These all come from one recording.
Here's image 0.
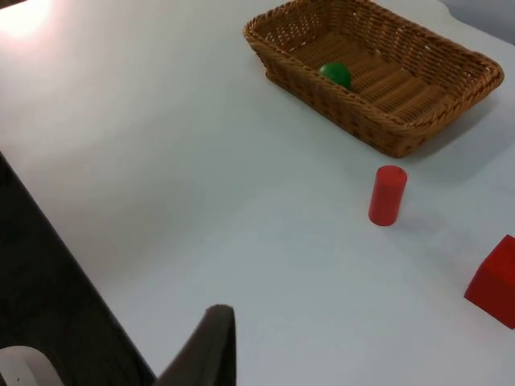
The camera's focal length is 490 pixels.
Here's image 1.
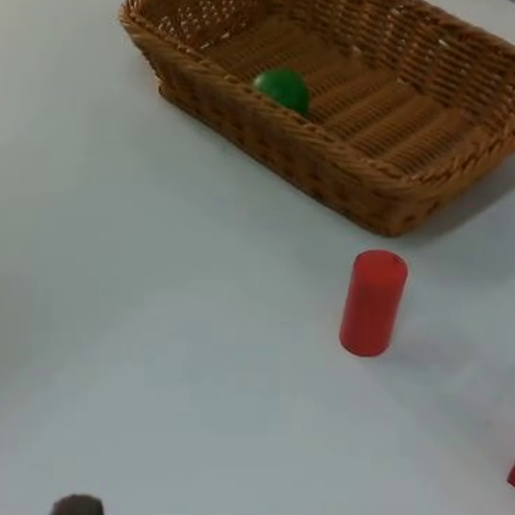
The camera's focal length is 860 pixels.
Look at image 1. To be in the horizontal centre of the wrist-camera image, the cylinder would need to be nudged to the left.
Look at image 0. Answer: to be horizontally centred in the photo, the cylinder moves left.
